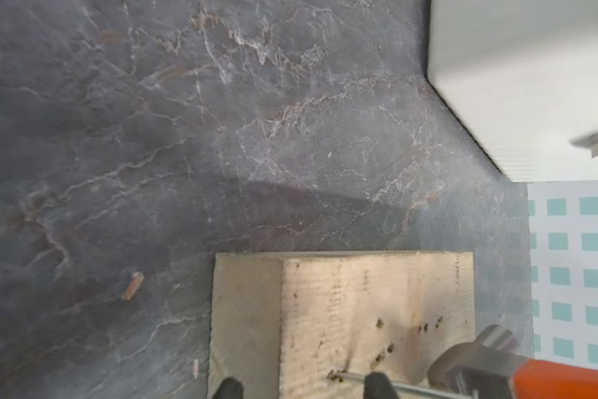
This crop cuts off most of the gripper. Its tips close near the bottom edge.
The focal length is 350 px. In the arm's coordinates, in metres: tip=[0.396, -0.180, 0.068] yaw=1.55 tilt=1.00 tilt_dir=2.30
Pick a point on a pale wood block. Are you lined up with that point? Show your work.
Pale wood block: at (366, 307)
Going straight down, the gripper lands at: (194, 359)
Gap right in the image ≈ 0.056 m
Gap up in the image ≈ 0.015 m
Image right, in the arm's axes = (cos(yaw), sin(yaw)) = (cos(1.55), sin(1.55)) = (0.021, 1.000)
Image up, in the arm's axes = (-sin(yaw), cos(yaw)) = (-1.000, 0.021)
Move = gap right * image right + gap up * image up = 0.056 * (0.021, 1.000) + 0.015 * (-1.000, 0.021) = (-0.014, 0.056) m
Goal = tip + move = (0.396, -0.180) + (-0.014, 0.056) = (0.382, -0.124) m
Distance to move = sqrt((-0.014)^2 + 0.056^2) = 0.058 m
Lined up (within 0.02 m)? 0.058 >= 0.02, so no
